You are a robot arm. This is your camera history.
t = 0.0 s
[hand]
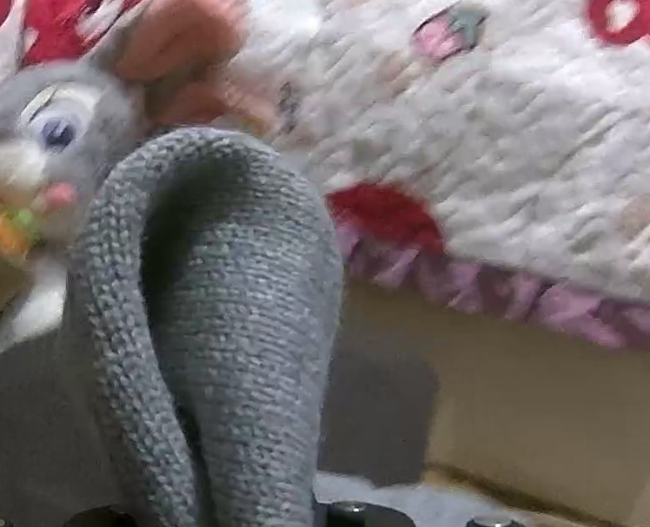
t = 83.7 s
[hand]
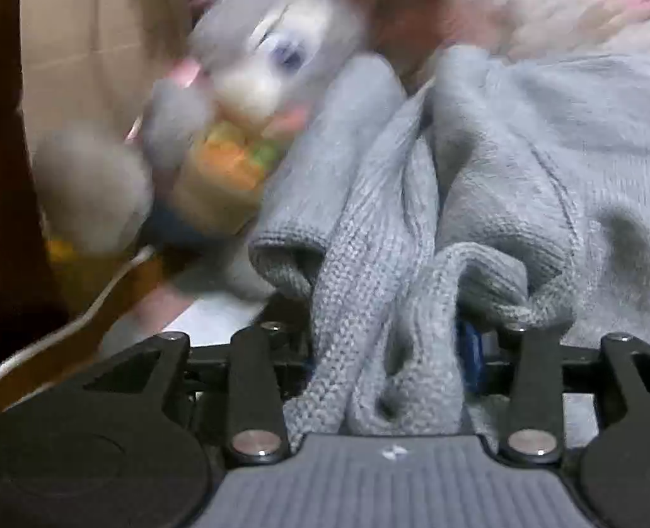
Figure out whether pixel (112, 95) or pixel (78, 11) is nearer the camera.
pixel (78, 11)

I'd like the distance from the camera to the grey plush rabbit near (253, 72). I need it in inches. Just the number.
16.6

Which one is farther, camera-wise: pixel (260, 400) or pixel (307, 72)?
pixel (307, 72)

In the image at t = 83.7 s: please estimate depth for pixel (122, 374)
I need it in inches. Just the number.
3.6

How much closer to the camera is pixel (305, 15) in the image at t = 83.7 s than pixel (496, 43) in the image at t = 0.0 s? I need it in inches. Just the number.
7.2

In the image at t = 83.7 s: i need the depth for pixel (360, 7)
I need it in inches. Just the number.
16.9

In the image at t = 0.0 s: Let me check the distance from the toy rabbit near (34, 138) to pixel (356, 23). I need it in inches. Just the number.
13.3

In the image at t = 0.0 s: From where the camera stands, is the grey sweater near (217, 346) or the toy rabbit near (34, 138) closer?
grey sweater

